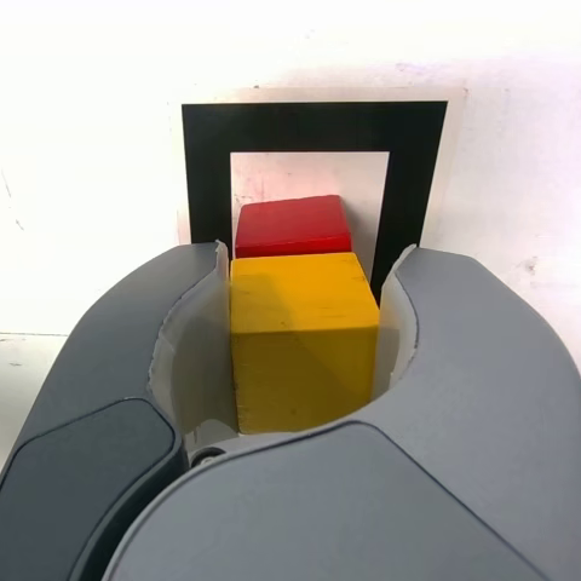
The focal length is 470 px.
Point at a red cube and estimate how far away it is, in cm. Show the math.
Location: (306, 224)
Endpoints: (237, 230), (347, 223)
Apparent size = sqrt((347 - 237)^2 + (230 - 223)^2) = 110 px
Physical size ≈ 3.8 cm
Distance from the camera = focal length * physical size / apparent size = 470 * 3.8 / 110 = 16.2 cm
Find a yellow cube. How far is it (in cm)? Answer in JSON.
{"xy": [304, 311], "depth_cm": 12.3}
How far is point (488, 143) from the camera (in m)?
0.175
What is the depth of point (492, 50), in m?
0.159
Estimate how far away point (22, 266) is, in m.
0.220
